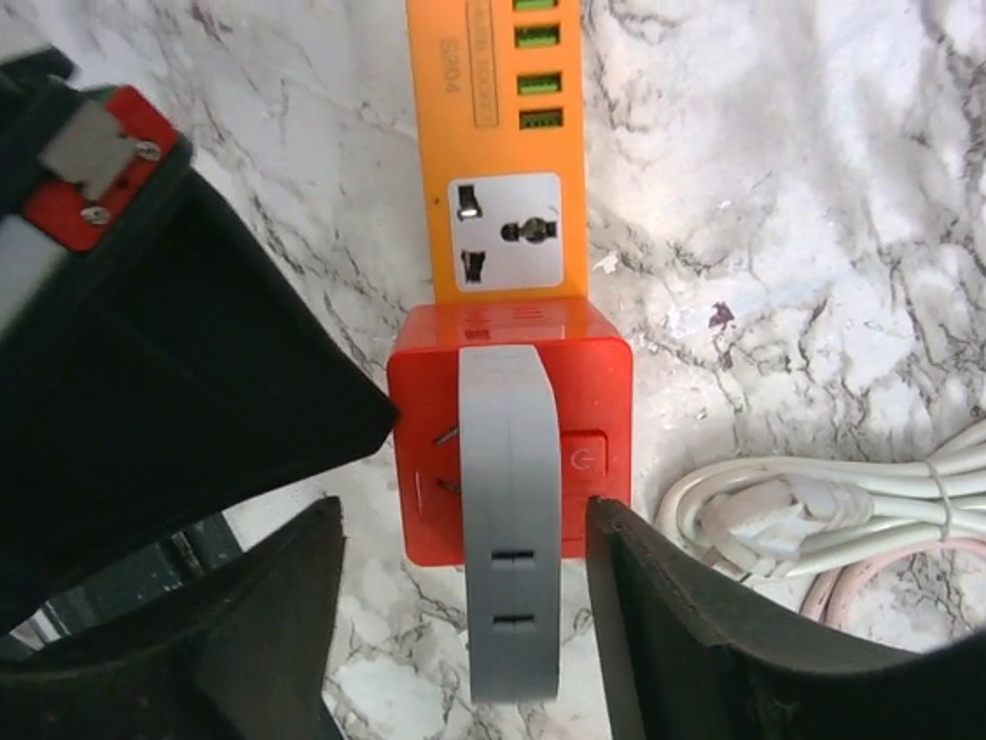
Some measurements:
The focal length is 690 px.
Query: How much does the wrist need to advance for the fingertips to be even with the red cube socket located at [437, 460]? A rough figure will do. Tell me briefly.
Result: Around 2 cm forward.
Query: How much does the wrist need to advance for the fingertips to be even with the orange power strip located at [495, 160]? A rough figure will do. Tell me briefly.
Result: Around 11 cm forward.
Query: whats the distance gripper tips -> the grey plug located at [511, 523]
A rough figure will do. Answer in a sentence.
Result: The gap is 3 cm.
Query: Does the extended centerline of the gripper come within 4.2 cm of the orange power strip located at [495, 160]?
Result: yep
